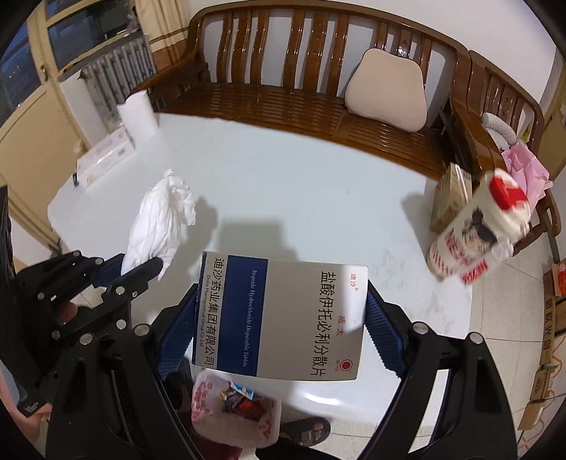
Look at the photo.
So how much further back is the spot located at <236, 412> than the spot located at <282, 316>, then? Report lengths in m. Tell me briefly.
Just about 0.422 m.
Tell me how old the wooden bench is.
Can't tell from the photo
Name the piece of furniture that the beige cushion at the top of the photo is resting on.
The wooden bench
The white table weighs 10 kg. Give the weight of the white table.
10 kg
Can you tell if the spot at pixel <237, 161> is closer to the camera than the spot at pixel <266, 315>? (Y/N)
N
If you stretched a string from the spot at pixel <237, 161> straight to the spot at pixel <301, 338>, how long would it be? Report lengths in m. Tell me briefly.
Roughly 0.398 m in a straight line.
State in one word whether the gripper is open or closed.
Open
